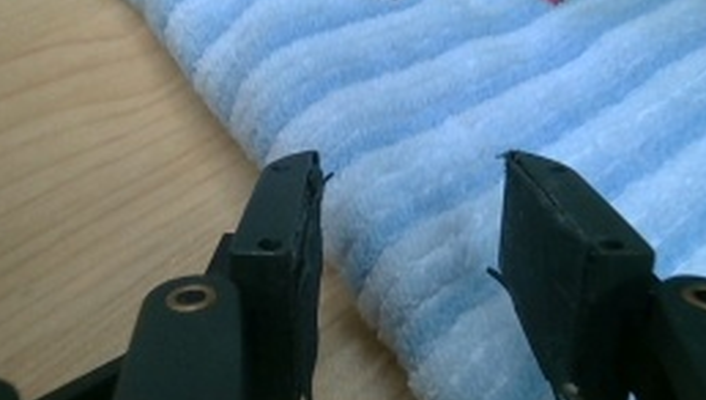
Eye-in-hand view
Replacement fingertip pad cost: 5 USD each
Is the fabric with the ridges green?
No, the ridged fabric is light blue.
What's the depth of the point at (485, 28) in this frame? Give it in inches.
approximately 6.4 inches
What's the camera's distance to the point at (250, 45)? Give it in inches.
approximately 5.7 inches
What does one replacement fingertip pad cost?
5 USD
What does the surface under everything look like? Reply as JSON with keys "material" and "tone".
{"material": "wood grain", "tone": "light brown"}
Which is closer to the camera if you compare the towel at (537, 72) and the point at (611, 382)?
the point at (611, 382)
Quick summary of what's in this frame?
Two black gripper fingers are open over the edge of a fluffy blue striped cloth on a wood-grain surface.
